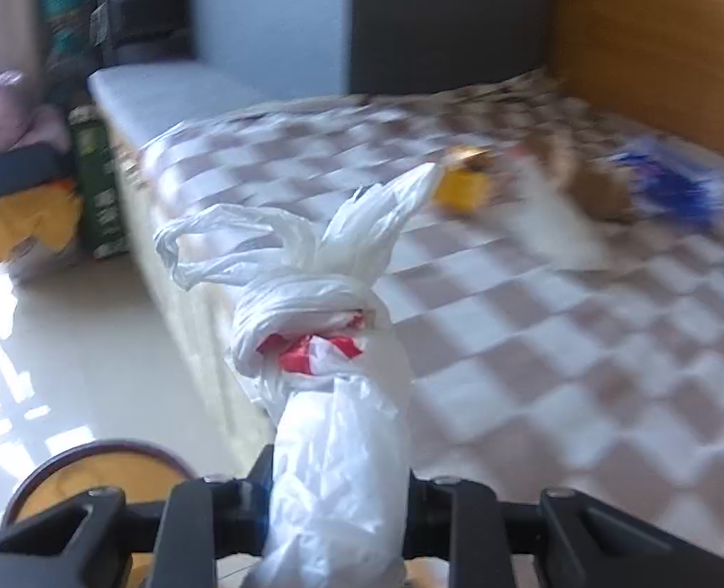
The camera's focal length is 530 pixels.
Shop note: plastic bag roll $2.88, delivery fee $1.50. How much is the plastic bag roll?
$2.88
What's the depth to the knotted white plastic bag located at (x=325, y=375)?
12.8 cm.
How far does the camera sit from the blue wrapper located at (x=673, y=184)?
42.9 cm.
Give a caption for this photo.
A gripper holds a tied white plastic bag in front of a bed with a checked cover.
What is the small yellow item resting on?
It is resting on the checked cover of the bed.
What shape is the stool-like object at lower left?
Round
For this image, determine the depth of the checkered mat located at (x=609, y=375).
25.0 cm.
